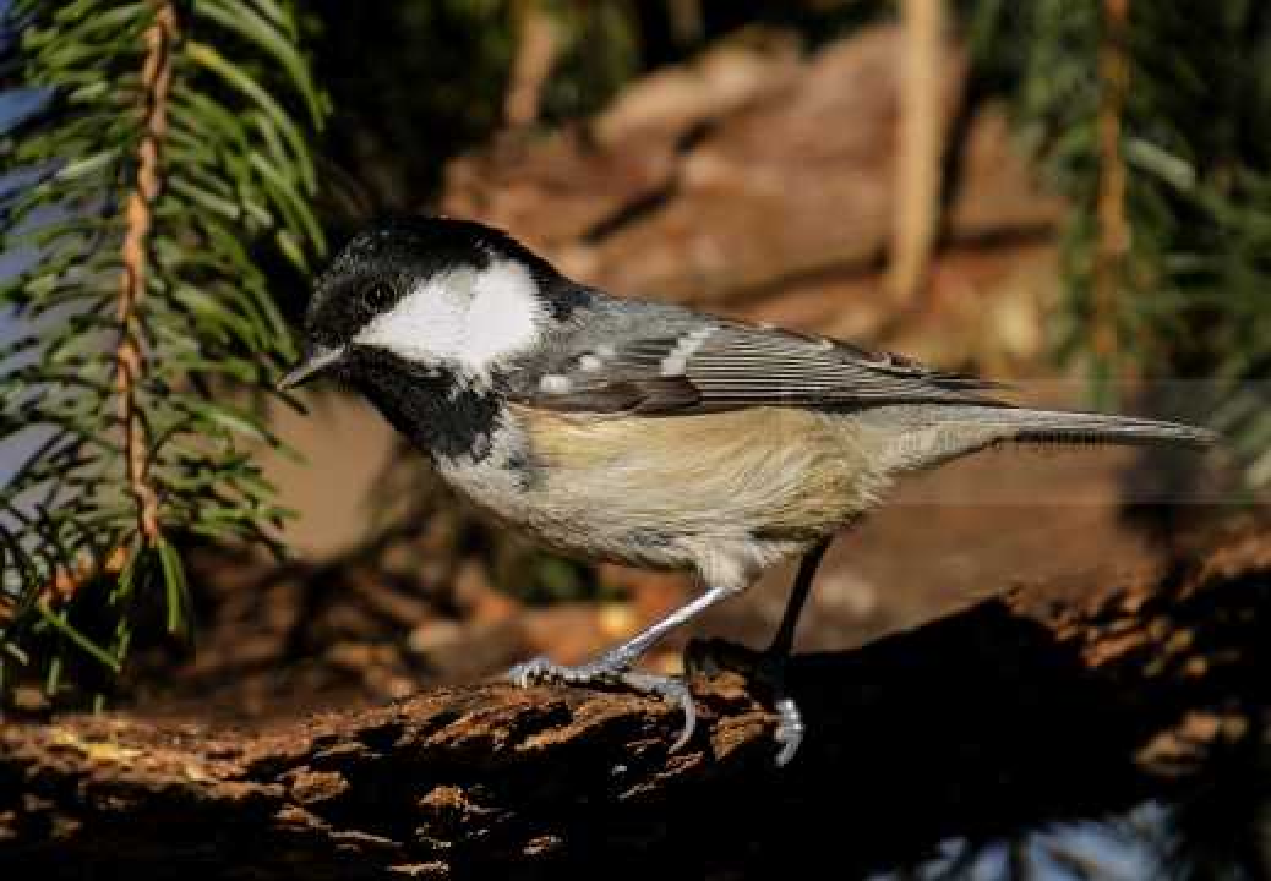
To grasp the bird @ (x=647, y=429), what opening width is needed? Answer in meters. -> 0.044 meters
Estimate the actual length of the bird @ (x=647, y=429). Answer in meters. -> 0.104 meters
Depth to the bird @ (x=647, y=429), please. Answer in meters. -> 0.279 meters
